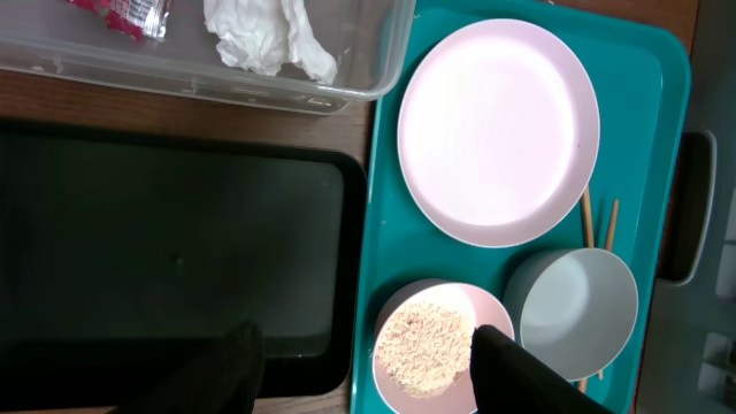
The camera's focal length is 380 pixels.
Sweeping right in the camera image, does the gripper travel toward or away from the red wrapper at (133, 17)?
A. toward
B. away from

B

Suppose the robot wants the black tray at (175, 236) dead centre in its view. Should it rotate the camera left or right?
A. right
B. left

B

